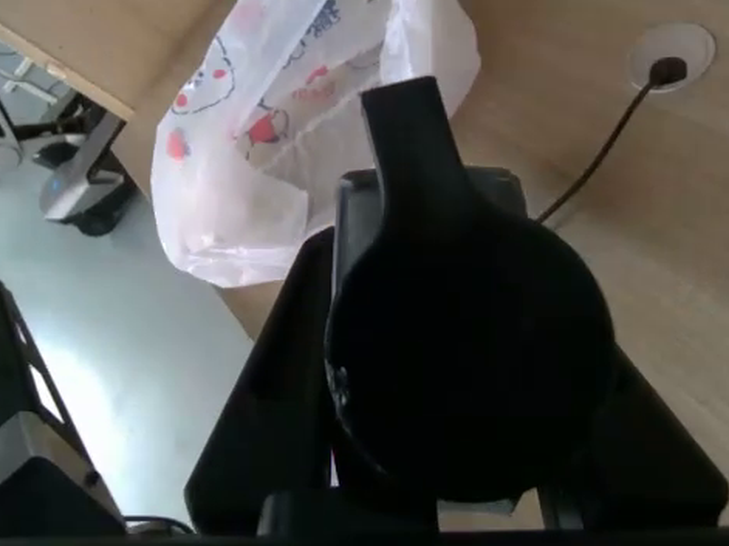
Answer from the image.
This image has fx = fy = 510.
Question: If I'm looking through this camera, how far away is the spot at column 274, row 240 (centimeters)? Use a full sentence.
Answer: The estimated depth of the spot at column 274, row 240 from the camera is 48.2 centimeters.

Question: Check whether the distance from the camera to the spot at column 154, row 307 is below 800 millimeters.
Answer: Nope

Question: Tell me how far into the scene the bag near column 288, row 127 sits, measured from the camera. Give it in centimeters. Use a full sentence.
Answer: Seen from the camera, the bag near column 288, row 127 lies at a depth of 53.9 centimeters.

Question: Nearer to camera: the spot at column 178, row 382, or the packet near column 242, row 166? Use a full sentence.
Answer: Of the packet near column 242, row 166 and the spot at column 178, row 382, the one nearer the lens is the packet near column 242, row 166.

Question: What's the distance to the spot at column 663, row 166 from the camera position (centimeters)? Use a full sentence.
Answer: In this image, the depth of the spot at column 663, row 166 is roughly 34.0 centimeters.

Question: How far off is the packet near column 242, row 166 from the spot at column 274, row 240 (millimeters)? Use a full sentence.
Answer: A string stretched from the spot at column 274, row 240 to the packet near column 242, row 166 would measure 95 millimeters.

